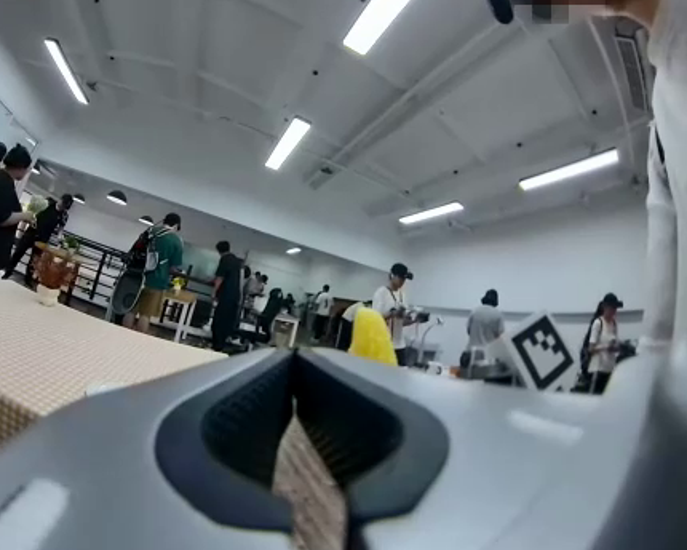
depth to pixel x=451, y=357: 4.53 meters.
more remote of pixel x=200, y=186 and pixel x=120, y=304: Pixel x=200, y=186.
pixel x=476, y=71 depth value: 1.71 meters.
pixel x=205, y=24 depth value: 1.44 meters.
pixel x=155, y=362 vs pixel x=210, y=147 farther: Pixel x=210, y=147.
